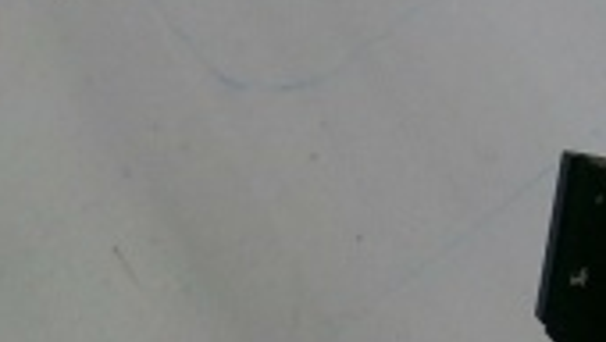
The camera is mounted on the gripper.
Operator: distance point 172,83 and point 458,254
Answer in centimeters. Return JSON.
Robot: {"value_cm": 11.4}
Operator: What depth does the camera see point 87,5 at? Answer in centimeters. Return JSON.
Robot: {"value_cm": 27.5}
Operator: Let me check the distance from point 87,5 to point 490,219. Answer in centimeters. Return JSON.
Robot: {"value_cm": 16.1}
Operator: Along the viewing direction, how far away is point 458,254? Answer in centimeters. Return JSON.
Robot: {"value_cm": 27.8}
